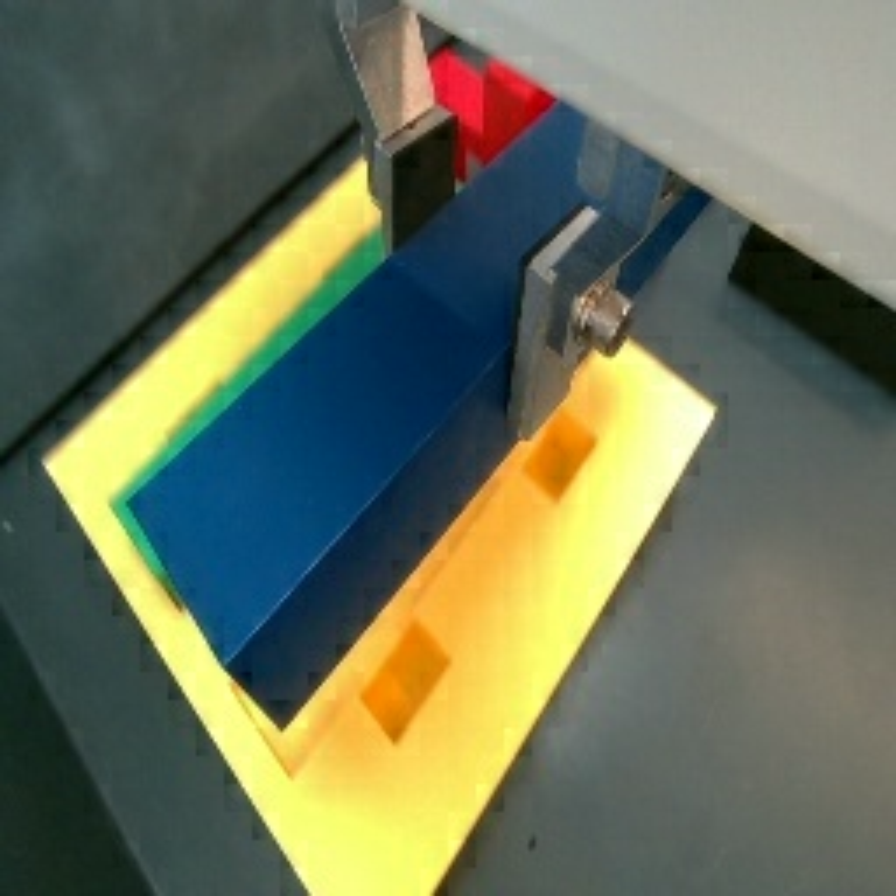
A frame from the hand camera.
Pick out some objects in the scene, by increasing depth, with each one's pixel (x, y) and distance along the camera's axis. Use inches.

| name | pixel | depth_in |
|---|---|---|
| yellow board | [376, 785] | 8.1 |
| red block | [495, 106] | 12.5 |

